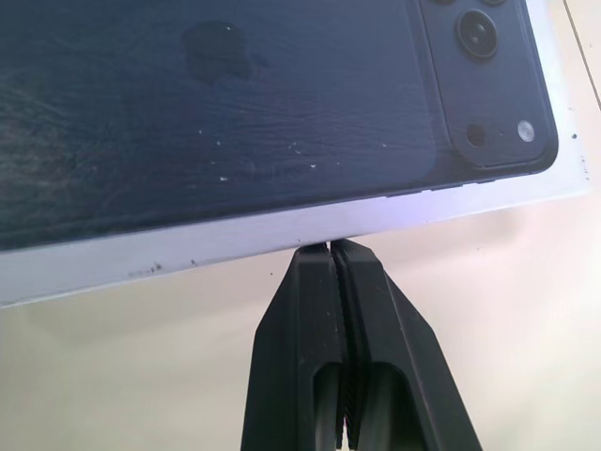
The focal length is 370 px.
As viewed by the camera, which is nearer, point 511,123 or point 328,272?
point 328,272

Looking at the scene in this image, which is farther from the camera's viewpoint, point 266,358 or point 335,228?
point 335,228

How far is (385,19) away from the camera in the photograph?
103 millimetres

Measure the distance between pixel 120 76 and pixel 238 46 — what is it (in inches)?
1.12

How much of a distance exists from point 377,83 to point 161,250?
7.1 centimetres

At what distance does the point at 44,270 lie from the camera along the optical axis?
7.4 centimetres

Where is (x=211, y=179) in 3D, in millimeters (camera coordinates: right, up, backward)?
(-19, 10, -85)

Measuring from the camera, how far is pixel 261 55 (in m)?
0.09

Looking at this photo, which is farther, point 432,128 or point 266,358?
point 432,128

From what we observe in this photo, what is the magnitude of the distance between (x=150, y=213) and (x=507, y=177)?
0.10 m

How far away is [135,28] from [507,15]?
0.364 feet

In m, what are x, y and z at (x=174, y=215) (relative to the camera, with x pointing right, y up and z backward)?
(-0.027, 0.002, -0.081)

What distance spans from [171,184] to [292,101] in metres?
0.04

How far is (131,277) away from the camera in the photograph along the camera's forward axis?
3.09 inches

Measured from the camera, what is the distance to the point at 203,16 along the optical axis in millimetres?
87

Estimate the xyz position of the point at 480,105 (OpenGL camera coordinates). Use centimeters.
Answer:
(5.7, 3.7, -11.3)

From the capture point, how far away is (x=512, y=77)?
0.384ft

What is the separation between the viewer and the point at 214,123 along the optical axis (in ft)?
0.28

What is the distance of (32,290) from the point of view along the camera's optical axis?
7.3cm

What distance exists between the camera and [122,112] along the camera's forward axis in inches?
3.15

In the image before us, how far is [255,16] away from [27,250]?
2.91 inches
